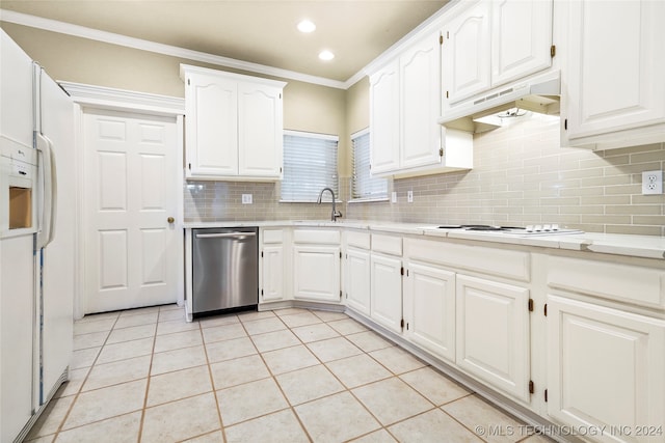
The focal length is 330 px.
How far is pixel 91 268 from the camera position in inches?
129

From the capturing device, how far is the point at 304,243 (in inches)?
132

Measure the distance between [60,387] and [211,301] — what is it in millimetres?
1299

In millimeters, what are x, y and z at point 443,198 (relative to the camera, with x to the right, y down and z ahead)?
(954, -197, 2814)

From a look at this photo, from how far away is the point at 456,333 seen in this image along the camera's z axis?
190 cm

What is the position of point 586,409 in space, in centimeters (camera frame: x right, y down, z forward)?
(101, 75, 130)

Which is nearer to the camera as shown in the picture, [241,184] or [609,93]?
[609,93]

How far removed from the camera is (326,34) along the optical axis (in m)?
3.14

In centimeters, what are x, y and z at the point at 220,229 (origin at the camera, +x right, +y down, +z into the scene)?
(-107, 8, 312)

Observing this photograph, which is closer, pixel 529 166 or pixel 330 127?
pixel 529 166

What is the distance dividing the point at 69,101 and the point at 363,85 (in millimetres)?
2945

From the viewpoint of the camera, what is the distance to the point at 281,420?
161 centimetres

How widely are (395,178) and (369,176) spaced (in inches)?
21.6

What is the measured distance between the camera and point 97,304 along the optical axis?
10.8 ft

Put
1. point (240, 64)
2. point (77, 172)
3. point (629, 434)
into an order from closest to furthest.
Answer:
point (629, 434)
point (77, 172)
point (240, 64)

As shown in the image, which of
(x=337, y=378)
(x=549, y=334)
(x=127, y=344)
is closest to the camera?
(x=549, y=334)

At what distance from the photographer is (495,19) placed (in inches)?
78.7

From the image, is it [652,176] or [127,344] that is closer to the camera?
[652,176]

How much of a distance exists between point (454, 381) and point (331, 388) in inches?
29.4

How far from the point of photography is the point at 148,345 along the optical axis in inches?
99.2

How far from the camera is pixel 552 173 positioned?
199 cm

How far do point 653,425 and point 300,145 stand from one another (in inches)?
146

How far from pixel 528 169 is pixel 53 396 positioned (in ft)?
10.3
